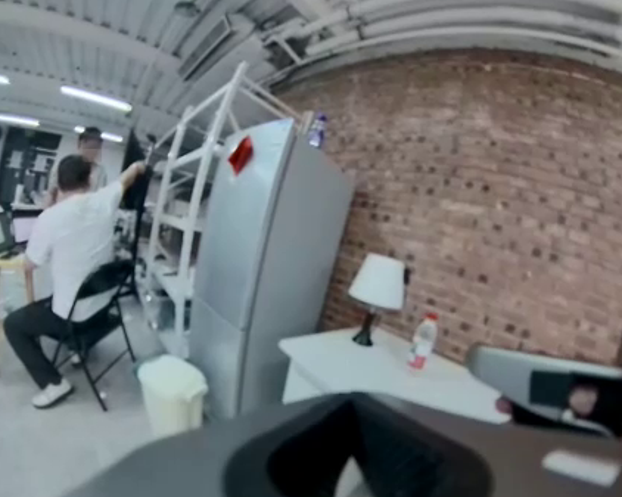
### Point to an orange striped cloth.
Can't see any orange striped cloth.

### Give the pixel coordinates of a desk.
<360, 366>

